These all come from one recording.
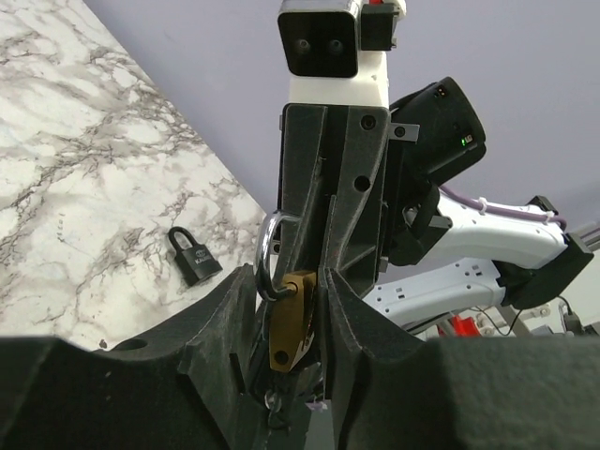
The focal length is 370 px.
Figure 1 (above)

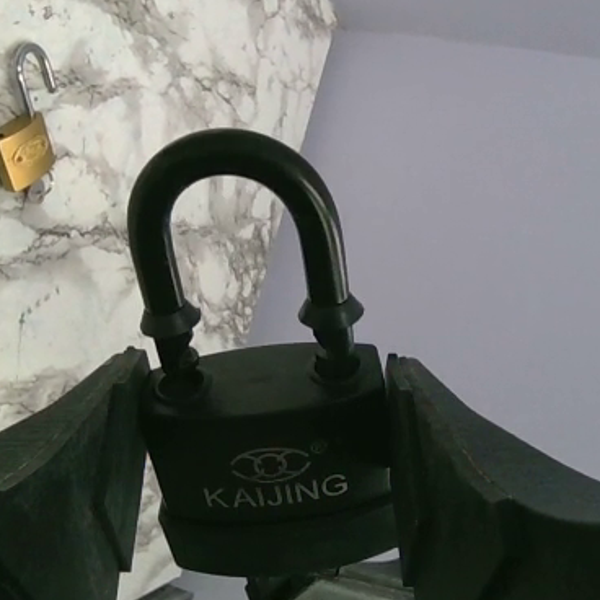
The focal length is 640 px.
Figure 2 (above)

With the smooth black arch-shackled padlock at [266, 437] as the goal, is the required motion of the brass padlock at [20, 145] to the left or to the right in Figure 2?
right
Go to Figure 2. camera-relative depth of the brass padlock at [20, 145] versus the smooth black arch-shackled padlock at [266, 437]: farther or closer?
farther
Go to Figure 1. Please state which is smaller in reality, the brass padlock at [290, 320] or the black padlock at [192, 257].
brass padlock
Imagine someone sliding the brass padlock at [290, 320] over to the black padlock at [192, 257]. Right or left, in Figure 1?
left
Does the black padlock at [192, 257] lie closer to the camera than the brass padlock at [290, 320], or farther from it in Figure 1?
farther
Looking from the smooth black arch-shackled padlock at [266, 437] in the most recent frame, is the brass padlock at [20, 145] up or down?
up
